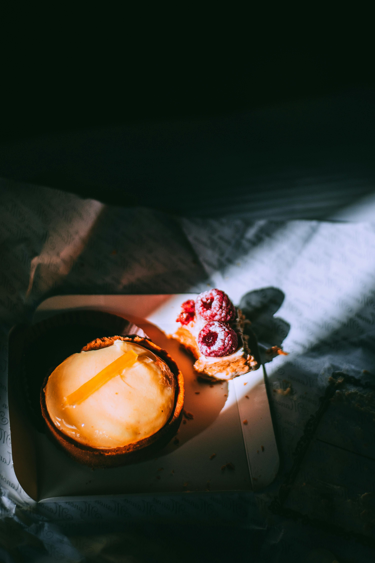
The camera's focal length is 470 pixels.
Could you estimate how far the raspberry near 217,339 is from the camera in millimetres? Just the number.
281

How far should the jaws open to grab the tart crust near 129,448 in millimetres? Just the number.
78

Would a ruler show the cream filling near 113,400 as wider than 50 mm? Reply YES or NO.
YES

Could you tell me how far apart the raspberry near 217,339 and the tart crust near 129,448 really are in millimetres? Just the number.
80

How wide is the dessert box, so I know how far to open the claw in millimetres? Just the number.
158

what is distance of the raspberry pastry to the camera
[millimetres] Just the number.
283

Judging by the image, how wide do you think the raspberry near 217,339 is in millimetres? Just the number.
22

